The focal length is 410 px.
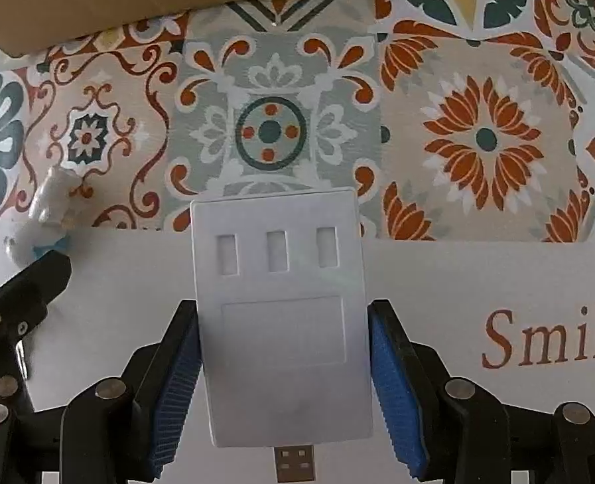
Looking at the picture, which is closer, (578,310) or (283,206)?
(283,206)

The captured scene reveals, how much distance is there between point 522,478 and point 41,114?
298 millimetres

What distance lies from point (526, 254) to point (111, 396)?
0.15 m

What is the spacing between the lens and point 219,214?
0.11 m

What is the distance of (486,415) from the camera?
6.8 cm

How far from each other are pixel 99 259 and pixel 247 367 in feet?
0.32

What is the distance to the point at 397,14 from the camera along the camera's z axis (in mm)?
164

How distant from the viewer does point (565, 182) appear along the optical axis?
14.9 cm

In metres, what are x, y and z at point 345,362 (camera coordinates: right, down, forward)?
(0.014, 0.034, 0.110)

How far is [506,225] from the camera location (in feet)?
0.50

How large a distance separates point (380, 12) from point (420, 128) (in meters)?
0.06

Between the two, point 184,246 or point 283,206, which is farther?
point 184,246

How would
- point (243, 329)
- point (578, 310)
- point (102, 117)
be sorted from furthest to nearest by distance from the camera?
1. point (102, 117)
2. point (578, 310)
3. point (243, 329)

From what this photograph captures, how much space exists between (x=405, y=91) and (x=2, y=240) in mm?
213

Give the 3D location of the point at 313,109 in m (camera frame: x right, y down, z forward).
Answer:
(0.007, -0.055, 0.164)

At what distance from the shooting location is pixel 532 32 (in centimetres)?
15.6

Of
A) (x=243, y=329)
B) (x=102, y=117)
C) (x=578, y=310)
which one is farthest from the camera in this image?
(x=102, y=117)

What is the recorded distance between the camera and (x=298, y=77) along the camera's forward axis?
166 millimetres

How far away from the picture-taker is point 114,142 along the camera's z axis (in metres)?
0.17

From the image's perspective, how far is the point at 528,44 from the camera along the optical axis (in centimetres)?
15.6

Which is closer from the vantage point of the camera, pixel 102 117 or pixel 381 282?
pixel 381 282

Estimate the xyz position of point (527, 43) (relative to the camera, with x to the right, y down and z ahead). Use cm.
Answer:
(11.1, -9.2, 15.6)

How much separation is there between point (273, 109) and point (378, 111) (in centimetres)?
4.4
